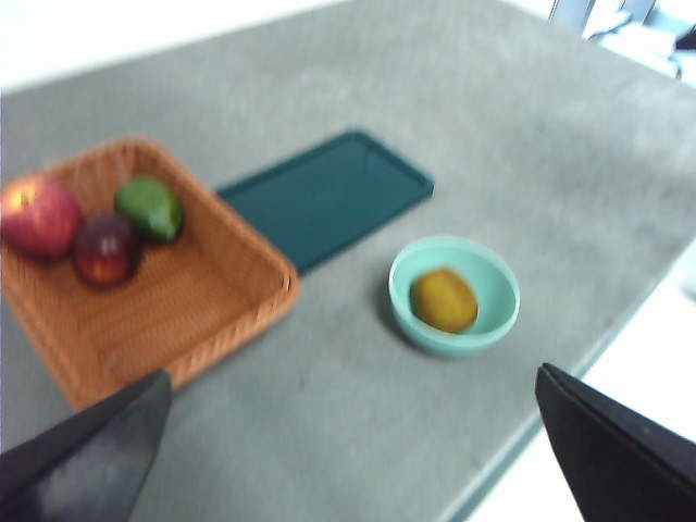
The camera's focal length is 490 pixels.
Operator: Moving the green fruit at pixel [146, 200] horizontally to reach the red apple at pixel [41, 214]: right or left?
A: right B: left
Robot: B
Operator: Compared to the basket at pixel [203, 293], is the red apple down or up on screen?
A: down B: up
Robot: B
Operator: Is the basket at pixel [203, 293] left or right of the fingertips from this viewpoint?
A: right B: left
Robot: B
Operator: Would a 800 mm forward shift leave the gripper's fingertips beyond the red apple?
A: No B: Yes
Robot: B
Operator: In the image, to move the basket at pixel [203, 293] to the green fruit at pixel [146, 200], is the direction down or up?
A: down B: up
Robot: B
